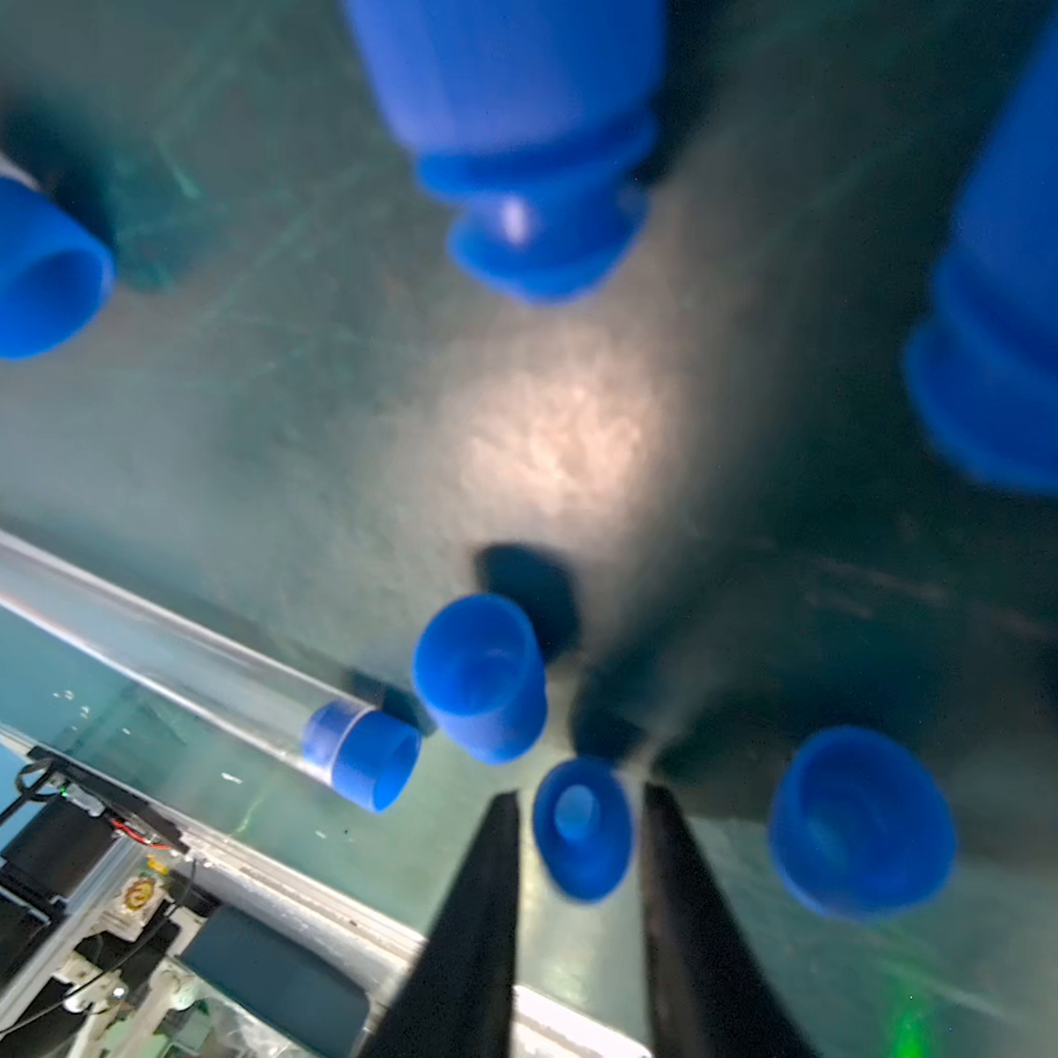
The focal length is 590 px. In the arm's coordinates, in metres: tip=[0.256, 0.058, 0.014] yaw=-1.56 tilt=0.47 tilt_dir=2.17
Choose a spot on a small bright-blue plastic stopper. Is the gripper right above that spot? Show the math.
Small bright-blue plastic stopper: at (582, 813)
Going straight down, the gripper lands at: (594, 773)
Error right in the picture ≈ 0.002 m
Error up in the picture ≈ 0.012 m, after correcting for the viewing angle (in raw pixels, the point is below the landing spot)
Picture right, in the arm's axes = (cos(yaw), sin(yaw)) = (cos(-1.56), sin(-1.56)) = (0.011, -1.000)
Picture up, in the arm's axes = (-sin(yaw), cos(yaw)) = (1.000, 0.011)
Move = error right · picture right + error up · picture up = 0.002 · (0.011, -1.000) + 0.012 · (1.000, 0.011) = (0.012, -0.002) m
New position = tip + move = (0.256, 0.058) + (0.012, -0.002) = (0.268, 0.056) m
Length of the move = √(0.012² + (-0.002)²) = 0.012 m
Lined up (within 0.02 m)? 0.012 < 0.02, so yes
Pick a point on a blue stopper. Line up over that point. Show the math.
Blue stopper: at (476, 651)
Going straight down, the gripper lands at: (594, 773)
Error right in the picture ≈ -0.012 m
Error up in the picture ≈ 0.041 m
Picture right, in the arm's axes = (cos(yaw), sin(yaw)) = (cos(-1.56), sin(-1.56)) = (0.011, -1.000)
Picture up, in the arm's axes = (-sin(yaw), cos(yaw)) = (1.000, 0.011)
Move = error right · picture right + error up · picture up = -0.012 · (0.011, -1.000) + 0.041 · (1.000, 0.011) = (0.041, 0.012) m
New position = tip + move = (0.256, 0.058) + (0.041, 0.012) = (0.297, 0.070) m
Length of the move = √(0.041² + 0.012²) = 0.043 m
Lined up before moving (within 0.02 m)? 0.043 ≥ 0.02, so no
